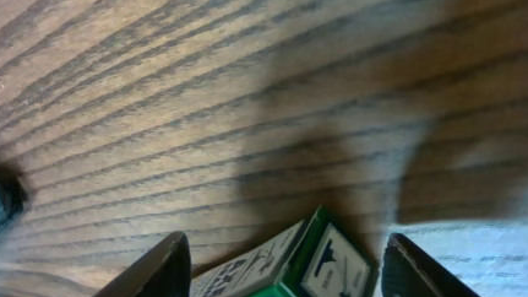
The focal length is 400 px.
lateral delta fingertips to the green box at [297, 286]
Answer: About 0.3 cm right.
